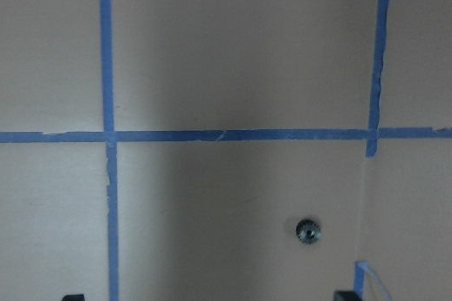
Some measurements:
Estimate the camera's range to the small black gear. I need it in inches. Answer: 15.2 inches
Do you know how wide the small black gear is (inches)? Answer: 0.9 inches
